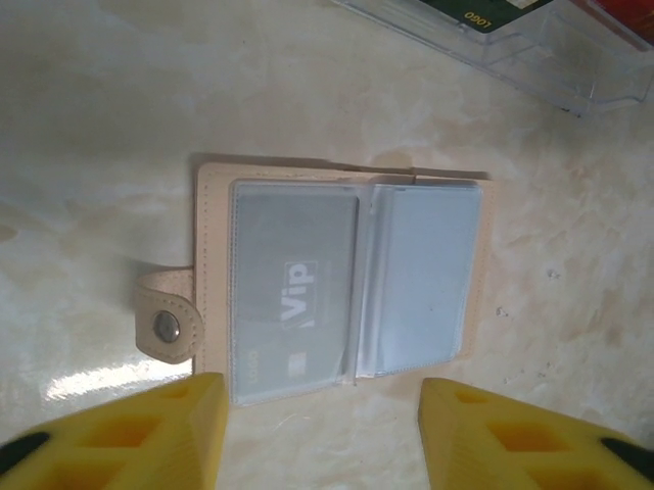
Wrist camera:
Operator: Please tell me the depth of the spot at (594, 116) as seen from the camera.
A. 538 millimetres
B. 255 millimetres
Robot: B. 255 millimetres
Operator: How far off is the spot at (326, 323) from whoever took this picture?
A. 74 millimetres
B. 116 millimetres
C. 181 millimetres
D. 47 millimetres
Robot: C. 181 millimetres
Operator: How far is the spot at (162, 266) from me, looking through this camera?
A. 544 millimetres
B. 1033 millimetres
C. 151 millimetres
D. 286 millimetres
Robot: C. 151 millimetres
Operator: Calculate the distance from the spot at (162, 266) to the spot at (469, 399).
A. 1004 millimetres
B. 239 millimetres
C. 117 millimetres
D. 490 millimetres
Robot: C. 117 millimetres
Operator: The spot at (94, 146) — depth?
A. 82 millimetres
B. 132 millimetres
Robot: B. 132 millimetres
